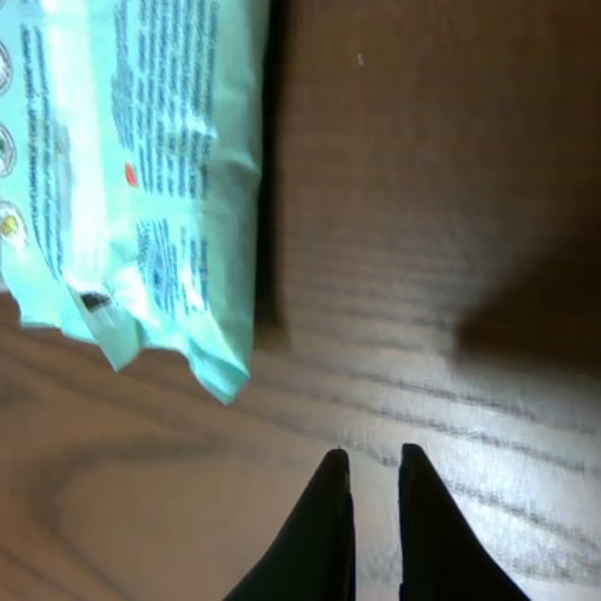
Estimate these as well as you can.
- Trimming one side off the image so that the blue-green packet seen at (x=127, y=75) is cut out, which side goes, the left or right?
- left
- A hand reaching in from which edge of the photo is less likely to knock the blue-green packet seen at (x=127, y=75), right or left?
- right
